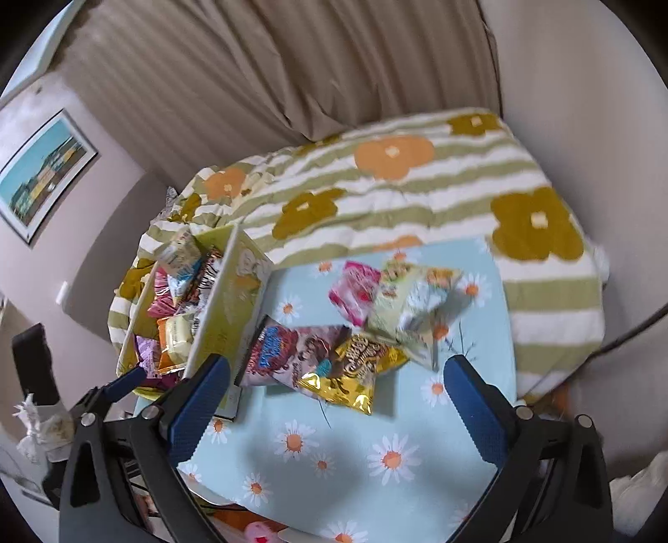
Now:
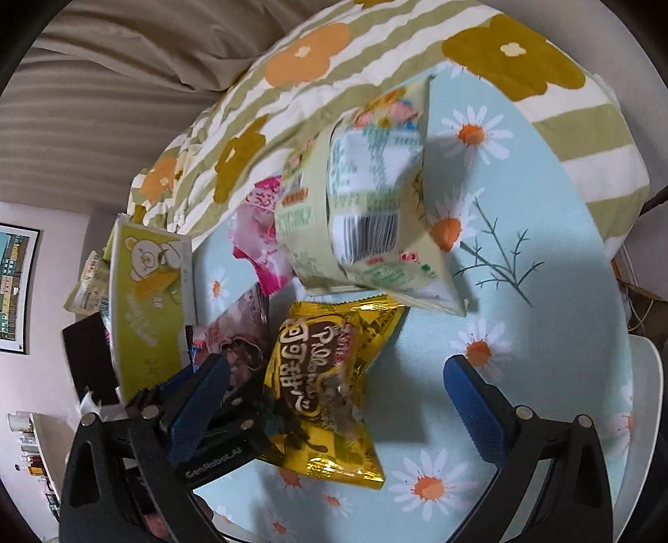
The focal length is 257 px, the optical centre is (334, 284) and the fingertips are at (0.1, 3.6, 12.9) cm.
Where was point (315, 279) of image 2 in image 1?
[379, 331]
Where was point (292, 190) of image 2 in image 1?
[389, 290]
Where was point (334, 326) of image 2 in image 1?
[380, 346]
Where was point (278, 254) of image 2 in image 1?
[365, 310]
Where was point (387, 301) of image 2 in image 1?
[400, 353]
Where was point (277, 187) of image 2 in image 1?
[370, 276]
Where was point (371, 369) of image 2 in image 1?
[382, 375]
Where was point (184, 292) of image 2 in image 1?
[258, 298]
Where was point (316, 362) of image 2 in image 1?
[368, 353]
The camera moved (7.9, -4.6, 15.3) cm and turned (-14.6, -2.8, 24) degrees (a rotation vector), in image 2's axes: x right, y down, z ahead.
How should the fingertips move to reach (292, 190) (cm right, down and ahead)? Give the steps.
In image 1: (389, 290)
Lens distortion: small
With the camera's turn undone = (389, 290) rotated by (14.6, 2.8, -24) degrees = (388, 198)
Parallax in x = 388 − 292 = 96 px
Pixels from centre = 388 − 334 = 54 px
Depth = (focal length × move right − pixels from centre × move ahead) / parallax = (257 × 7.9 − 54 × 15.3) / 96 = (2030.3 − 826.2) / 96 = 1204.1 / 96 = 12.5 cm
Right of the camera ≈ -2.2 cm
Down from the camera ≈ -4.9 cm
Offset = (right, down, depth) − fingertips = (-2.2, -4.9, 12.5) − (0.1, 3.6, 12.9) = (-2.3, -8.5, -0.4) cm
Would the fingertips close on that exact spot? no
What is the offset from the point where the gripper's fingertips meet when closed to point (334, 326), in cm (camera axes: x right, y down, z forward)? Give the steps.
In image 1: (380, 346)
Lens distortion: too large to triangulate
Estimated depth ≈ 14.1 cm
Right of the camera = (x − centre x) × depth / focal length = (334 − 334) × 14.1 / 257 = 0.0 cm
Down from the camera = (y − centre y) × depth / focal length = (326 − 284) × 14.1 / 257 = 2.3 cm
Offset = (right, down, depth) − fingertips = (0.0, 2.3, 14.1) − (0.1, 3.6, 12.9) = (-0.1, -1.3, 1.2) cm
Would the fingertips close on that exact spot? maybe
